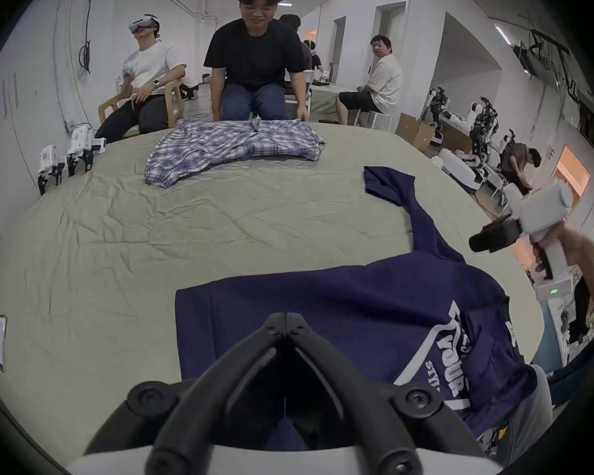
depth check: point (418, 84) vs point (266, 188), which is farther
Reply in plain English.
It's point (418, 84).
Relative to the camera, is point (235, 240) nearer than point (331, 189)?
yes
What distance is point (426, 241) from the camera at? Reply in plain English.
It's about 34.5 cm away.
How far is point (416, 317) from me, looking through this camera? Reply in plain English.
Somewhere near 24.2 cm.
